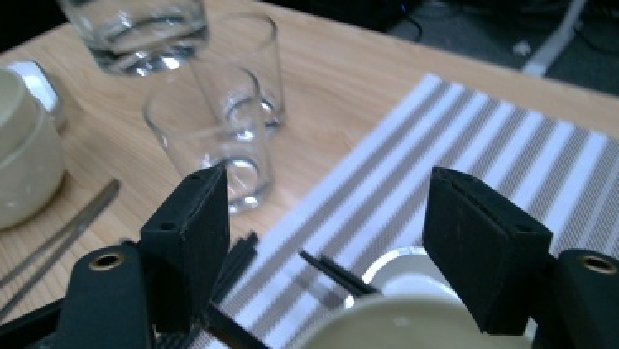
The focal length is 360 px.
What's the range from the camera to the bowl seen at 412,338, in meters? 0.158 m
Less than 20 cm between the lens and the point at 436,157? no
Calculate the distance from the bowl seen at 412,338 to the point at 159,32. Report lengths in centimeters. 18.3 cm
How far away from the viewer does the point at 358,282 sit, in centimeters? 19.6 cm
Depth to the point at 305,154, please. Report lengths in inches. 11.7 in
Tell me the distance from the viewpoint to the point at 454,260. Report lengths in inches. 3.4 in
